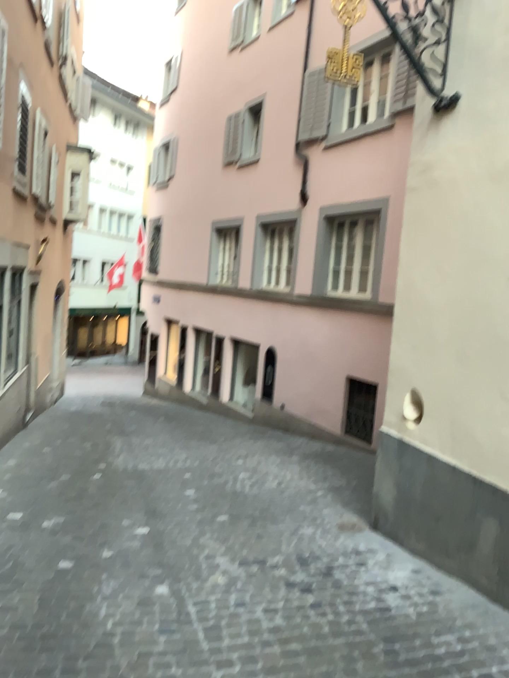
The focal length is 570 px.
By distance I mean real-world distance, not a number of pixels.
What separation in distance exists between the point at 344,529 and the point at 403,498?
0.59 m

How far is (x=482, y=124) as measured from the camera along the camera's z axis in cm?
382

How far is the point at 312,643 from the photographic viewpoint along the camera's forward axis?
3.01 meters

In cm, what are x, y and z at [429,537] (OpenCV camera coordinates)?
(128, 148, 416)

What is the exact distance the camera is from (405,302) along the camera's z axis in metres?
4.66

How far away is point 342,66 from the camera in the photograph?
13.6ft

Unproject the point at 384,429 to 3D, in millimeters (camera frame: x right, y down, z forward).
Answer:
(1100, 787, 4832)

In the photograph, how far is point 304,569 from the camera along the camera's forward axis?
13.0 ft

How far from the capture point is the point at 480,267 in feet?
12.5

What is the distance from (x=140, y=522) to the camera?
4801 millimetres

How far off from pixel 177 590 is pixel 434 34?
4.34 m

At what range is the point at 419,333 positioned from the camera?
448 cm

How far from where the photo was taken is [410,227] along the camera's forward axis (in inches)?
180

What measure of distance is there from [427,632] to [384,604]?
39 cm

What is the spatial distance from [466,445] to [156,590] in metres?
2.28

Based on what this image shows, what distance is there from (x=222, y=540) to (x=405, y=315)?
7.66 ft

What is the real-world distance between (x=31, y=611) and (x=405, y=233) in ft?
12.3

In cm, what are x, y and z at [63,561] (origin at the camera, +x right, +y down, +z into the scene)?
(-134, 157, 395)
